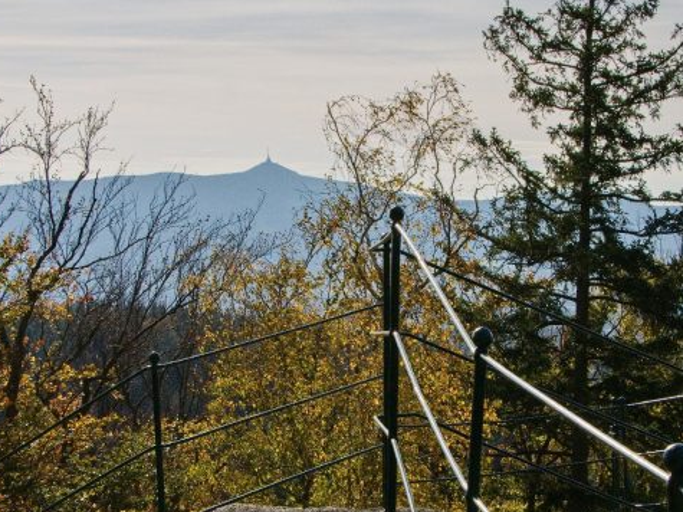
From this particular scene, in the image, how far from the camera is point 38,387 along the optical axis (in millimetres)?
19227

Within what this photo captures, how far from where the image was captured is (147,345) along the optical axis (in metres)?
32.3

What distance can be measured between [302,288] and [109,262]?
10.0 meters

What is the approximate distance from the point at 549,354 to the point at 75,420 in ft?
43.7

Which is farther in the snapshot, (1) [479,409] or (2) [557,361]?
(2) [557,361]

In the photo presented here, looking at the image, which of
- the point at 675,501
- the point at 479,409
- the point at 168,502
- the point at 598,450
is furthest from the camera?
the point at 598,450

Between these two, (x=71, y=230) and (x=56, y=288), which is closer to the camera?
(x=56, y=288)

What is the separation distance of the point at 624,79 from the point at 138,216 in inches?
602

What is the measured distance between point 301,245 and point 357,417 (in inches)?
376

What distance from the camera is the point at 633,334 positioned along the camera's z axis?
26791mm

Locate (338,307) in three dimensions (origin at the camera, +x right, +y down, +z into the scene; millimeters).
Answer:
(-58, 1083, 25523)

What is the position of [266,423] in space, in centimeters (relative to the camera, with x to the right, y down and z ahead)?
(-142, 319, 2290)

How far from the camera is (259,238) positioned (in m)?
41.4

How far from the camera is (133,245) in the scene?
2909 centimetres

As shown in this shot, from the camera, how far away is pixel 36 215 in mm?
25970

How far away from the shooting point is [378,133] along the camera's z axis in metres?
30.1

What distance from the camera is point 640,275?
24.9 m

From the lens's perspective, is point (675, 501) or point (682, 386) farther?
point (682, 386)

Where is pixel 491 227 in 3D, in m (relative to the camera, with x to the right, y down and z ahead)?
(3.28, -0.61, 26.38)

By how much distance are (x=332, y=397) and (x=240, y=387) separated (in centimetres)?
255

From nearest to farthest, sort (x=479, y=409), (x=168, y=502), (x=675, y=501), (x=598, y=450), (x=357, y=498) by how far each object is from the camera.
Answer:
1. (x=675, y=501)
2. (x=479, y=409)
3. (x=168, y=502)
4. (x=357, y=498)
5. (x=598, y=450)

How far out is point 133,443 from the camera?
50.2 feet

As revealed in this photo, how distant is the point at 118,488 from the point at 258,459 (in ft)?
25.5
